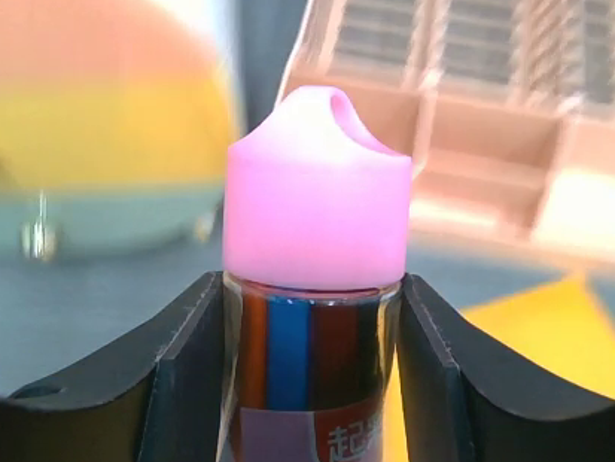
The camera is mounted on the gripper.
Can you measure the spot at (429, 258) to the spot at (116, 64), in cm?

Approx. 23.5 cm

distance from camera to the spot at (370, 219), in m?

Approx. 0.120 m

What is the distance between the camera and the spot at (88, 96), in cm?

Approx. 23.3 cm

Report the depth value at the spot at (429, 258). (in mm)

Approx. 379 mm

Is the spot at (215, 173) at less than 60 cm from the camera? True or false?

True

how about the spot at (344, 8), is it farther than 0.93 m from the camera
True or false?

False

